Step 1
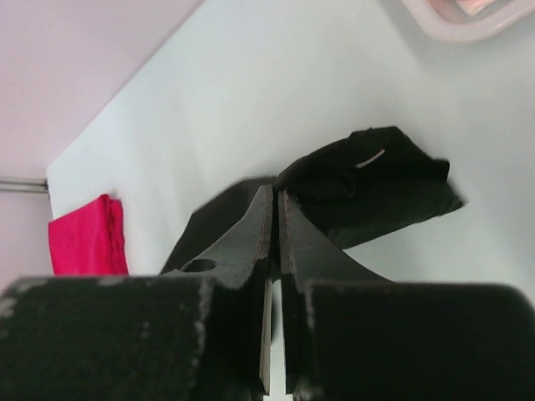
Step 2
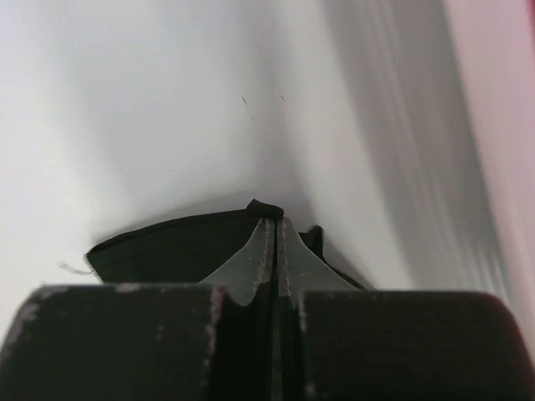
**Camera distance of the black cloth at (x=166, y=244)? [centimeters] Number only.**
19.4

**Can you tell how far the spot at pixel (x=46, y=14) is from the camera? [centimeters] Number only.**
17.2

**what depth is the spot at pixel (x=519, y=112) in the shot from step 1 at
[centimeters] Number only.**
30.0

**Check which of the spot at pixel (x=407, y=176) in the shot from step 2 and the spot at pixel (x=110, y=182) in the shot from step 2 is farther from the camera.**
spot at pixel (x=110, y=182) in the shot from step 2

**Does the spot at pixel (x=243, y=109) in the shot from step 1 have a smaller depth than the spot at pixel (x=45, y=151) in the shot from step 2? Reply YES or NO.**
NO

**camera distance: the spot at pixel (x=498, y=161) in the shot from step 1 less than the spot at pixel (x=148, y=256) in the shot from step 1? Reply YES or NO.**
YES

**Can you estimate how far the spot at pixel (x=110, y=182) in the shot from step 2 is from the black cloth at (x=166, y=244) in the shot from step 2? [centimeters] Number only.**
4.7

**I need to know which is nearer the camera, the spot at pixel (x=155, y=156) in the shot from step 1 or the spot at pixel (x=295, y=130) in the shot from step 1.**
spot at pixel (x=295, y=130) in the shot from step 1

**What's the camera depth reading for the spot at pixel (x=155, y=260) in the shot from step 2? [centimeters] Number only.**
19.8

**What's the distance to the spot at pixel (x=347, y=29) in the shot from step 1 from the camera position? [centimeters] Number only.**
40.7

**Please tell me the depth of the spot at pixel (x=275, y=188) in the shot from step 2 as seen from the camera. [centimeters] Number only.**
17.8

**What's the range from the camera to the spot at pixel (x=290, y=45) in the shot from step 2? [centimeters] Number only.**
15.8

